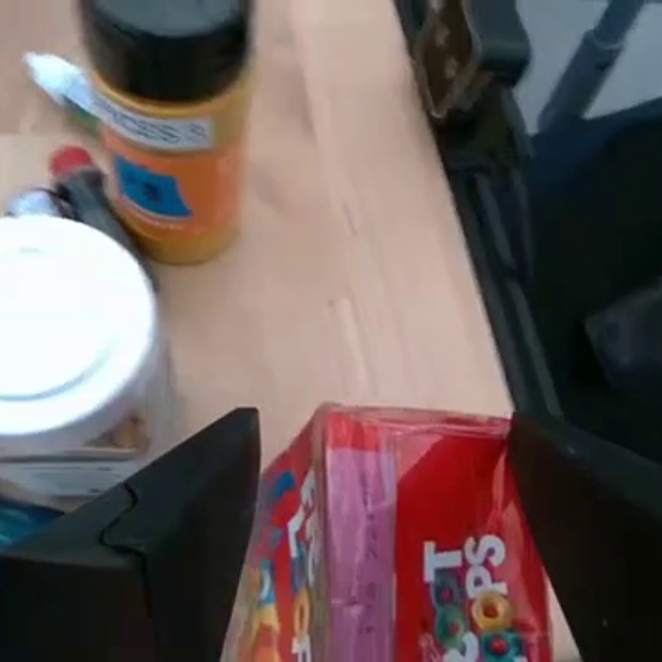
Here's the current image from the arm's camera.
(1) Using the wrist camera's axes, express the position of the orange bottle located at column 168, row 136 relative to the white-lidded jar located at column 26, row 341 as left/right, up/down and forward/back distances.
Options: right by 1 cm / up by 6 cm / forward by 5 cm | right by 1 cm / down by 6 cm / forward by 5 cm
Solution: right by 1 cm / up by 6 cm / forward by 5 cm
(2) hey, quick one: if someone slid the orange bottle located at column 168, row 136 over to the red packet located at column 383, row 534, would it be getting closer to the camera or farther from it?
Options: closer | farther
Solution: closer
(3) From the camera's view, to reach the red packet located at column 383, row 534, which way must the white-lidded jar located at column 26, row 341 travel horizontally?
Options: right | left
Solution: right
